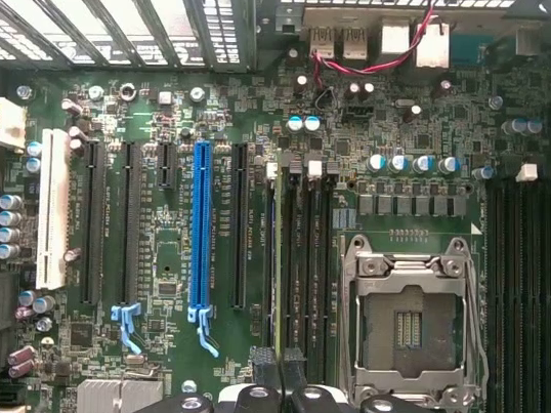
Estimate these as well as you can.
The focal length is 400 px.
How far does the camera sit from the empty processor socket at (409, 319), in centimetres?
22.5

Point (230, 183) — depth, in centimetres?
22.6

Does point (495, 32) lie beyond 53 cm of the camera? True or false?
False.

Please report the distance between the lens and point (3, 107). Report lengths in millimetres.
204

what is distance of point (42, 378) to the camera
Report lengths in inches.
8.5

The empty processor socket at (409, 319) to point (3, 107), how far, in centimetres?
24.5

